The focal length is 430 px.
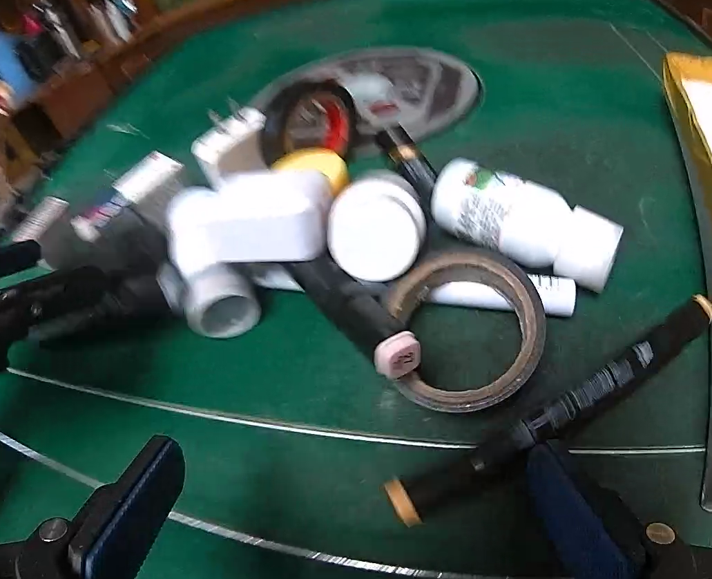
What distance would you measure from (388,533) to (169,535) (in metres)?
0.082

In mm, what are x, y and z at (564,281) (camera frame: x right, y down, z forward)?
(78, -4, 148)

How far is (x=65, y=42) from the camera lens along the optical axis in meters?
1.250

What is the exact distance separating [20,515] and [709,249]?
352mm

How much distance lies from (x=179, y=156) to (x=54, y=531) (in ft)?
0.994

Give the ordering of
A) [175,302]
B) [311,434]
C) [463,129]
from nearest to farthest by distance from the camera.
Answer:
1. [311,434]
2. [175,302]
3. [463,129]

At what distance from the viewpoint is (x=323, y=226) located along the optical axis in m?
0.160

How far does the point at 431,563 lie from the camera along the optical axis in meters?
0.108

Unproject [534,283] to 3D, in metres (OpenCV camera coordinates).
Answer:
(0.066, -0.003, 0.149)

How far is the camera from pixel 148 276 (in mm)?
181

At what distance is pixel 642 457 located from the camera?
0.364ft

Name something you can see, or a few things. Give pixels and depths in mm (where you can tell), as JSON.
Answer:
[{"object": "round white jar lid", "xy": [374, 236], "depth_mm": 152}, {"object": "black marker", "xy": [360, 305], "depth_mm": 144}, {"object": "white pill bottle", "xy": [518, 221], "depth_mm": 149}, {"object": "yellow cap", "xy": [318, 165]}, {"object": "white plastic pipe fitting", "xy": [213, 287], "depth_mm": 164}]

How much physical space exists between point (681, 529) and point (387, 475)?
105mm

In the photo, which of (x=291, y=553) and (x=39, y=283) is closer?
(x=291, y=553)

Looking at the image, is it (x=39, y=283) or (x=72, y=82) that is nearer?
(x=39, y=283)

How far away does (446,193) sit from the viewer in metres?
0.161

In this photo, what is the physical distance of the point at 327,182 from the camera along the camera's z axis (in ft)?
0.560

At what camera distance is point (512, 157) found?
217 mm
